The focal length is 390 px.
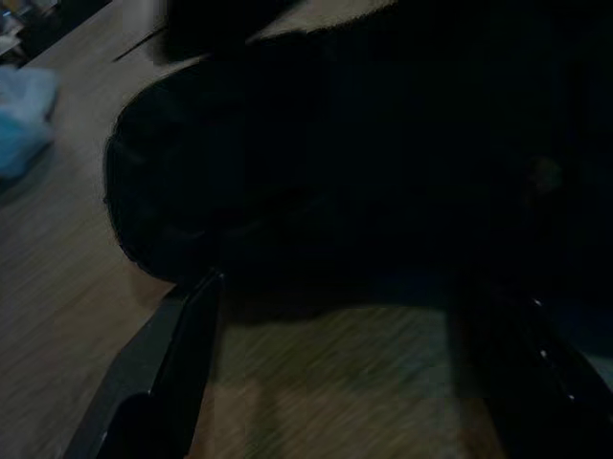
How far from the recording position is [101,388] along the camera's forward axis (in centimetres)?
6.6

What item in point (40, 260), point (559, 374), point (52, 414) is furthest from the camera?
point (40, 260)

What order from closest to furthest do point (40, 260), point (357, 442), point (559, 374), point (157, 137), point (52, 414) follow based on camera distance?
point (559, 374), point (357, 442), point (157, 137), point (52, 414), point (40, 260)

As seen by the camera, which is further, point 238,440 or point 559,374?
point 238,440

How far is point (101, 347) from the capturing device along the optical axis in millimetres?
152

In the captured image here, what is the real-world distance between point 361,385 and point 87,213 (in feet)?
0.580

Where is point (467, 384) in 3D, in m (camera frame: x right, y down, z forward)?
(0.039, 0.039, 0.095)

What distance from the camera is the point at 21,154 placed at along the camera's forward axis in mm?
266

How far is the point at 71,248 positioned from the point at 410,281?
173mm

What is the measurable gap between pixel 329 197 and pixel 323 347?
4.6 centimetres

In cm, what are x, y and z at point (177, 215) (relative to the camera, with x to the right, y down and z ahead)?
(-3.9, -0.3, 11.4)

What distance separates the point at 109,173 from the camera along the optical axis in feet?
0.406

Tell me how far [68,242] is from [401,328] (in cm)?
17.8

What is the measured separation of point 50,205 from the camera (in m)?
0.229

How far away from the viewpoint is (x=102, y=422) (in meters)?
0.060

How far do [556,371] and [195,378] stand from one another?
69 mm

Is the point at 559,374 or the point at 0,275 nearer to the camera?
the point at 559,374

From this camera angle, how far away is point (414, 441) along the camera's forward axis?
92 millimetres

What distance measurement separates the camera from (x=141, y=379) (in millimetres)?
66

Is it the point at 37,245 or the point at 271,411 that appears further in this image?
the point at 37,245

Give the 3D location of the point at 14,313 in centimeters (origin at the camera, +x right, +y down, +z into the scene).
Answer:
(-13.9, 4.1, 18.4)

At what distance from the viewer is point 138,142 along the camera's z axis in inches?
4.75
